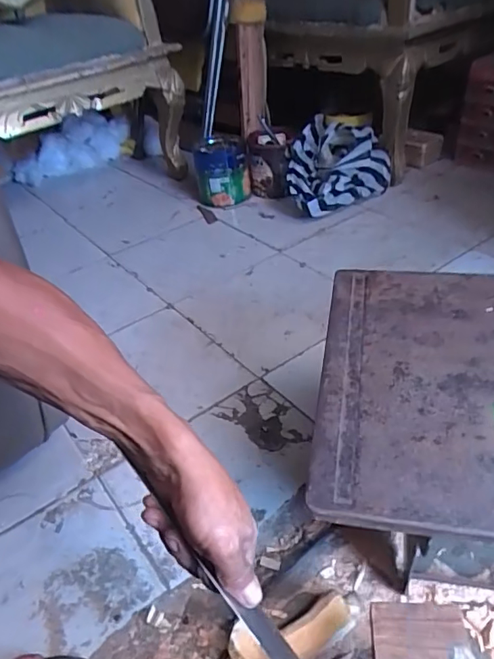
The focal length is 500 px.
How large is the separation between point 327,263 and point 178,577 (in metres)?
0.691

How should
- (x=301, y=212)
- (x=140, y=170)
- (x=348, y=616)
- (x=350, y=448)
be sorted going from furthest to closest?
(x=140, y=170) > (x=301, y=212) > (x=348, y=616) > (x=350, y=448)

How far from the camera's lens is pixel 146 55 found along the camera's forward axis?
1232mm

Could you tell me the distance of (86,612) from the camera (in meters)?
0.566

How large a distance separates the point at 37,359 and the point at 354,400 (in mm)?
277

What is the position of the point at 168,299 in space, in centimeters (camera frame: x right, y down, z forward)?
(-16.2, -6.2, 102.4)

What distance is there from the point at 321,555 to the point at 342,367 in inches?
9.98

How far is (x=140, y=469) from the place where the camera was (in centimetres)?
39.8

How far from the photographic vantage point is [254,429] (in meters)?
0.748

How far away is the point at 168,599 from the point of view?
570mm

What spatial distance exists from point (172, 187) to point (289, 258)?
54.1 centimetres

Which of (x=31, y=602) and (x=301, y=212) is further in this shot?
(x=301, y=212)

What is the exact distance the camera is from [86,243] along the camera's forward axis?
128.5 cm

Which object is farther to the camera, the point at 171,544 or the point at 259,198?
the point at 259,198

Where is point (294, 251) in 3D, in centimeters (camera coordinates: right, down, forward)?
(10.5, -17.4, 111.0)

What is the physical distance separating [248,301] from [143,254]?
0.324 meters

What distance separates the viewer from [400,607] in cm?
45.1

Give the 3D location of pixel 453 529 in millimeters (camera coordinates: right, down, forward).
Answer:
(152, 147, 367)

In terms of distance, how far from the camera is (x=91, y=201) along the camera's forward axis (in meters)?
1.480

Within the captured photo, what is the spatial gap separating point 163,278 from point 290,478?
583mm

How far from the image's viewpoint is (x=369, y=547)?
1.971ft

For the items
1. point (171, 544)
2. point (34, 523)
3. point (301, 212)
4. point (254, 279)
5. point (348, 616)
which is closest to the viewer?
point (171, 544)

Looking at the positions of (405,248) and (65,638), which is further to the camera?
(405,248)
